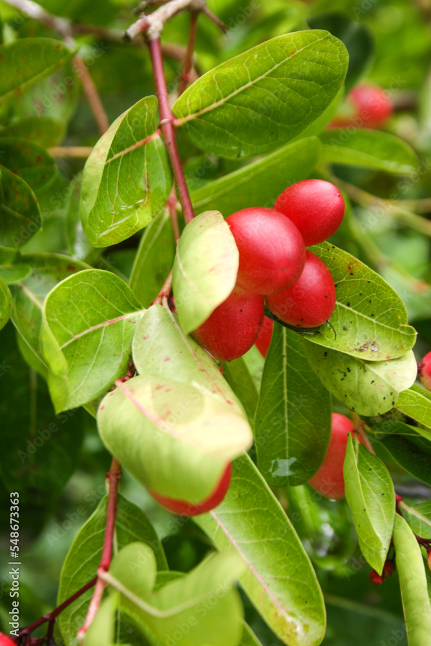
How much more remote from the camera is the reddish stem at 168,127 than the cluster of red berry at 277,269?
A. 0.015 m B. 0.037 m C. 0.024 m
B.

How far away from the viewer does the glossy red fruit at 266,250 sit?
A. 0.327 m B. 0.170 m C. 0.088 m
B.

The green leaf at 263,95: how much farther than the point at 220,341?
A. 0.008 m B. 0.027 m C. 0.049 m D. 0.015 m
B.

